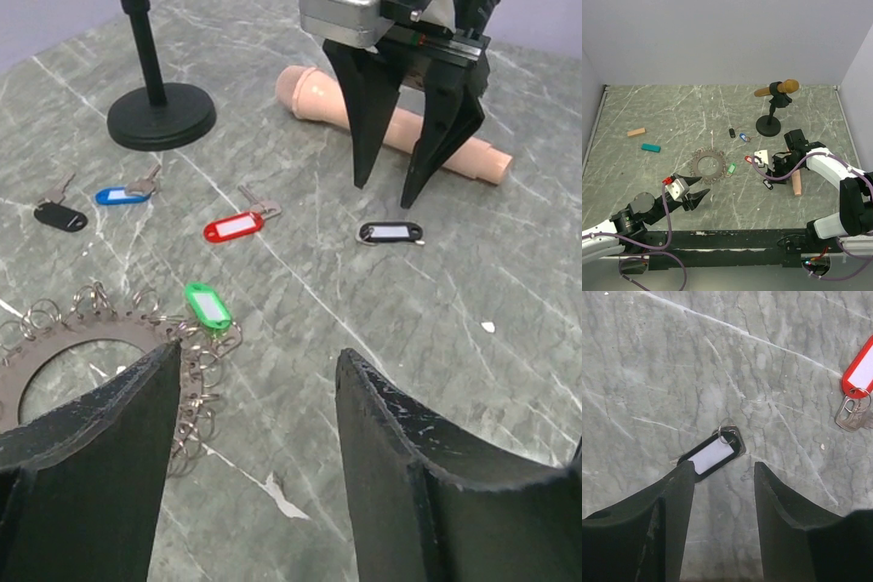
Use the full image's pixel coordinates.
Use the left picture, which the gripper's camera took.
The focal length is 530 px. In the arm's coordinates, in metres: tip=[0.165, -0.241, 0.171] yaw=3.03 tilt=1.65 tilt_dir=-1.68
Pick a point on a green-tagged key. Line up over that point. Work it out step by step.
Green-tagged key: at (208, 305)
Going straight down, the gripper lands at: (279, 546)
Gap right in the image ~ -0.052 m
Gap up in the image ~ 0.155 m
Image right, in the arm's axes = (cos(yaw), sin(yaw)) = (cos(3.03), sin(3.03)) = (-0.994, 0.111)
Image up, in the arm's axes = (-sin(yaw), cos(yaw)) = (-0.111, -0.994)
Move = gap right * image right + gap up * image up = -0.052 * (-0.994, 0.111) + 0.155 * (-0.111, -0.994) = (0.034, -0.160) m
Target = tip + move = (0.165, -0.241) + (0.034, -0.160) = (0.199, -0.401) m
Length of the move = sqrt(0.034**2 + (-0.160)**2) = 0.164 m
Lined up to begin with (within 0.02 m)? 0.164 >= 0.02, so no
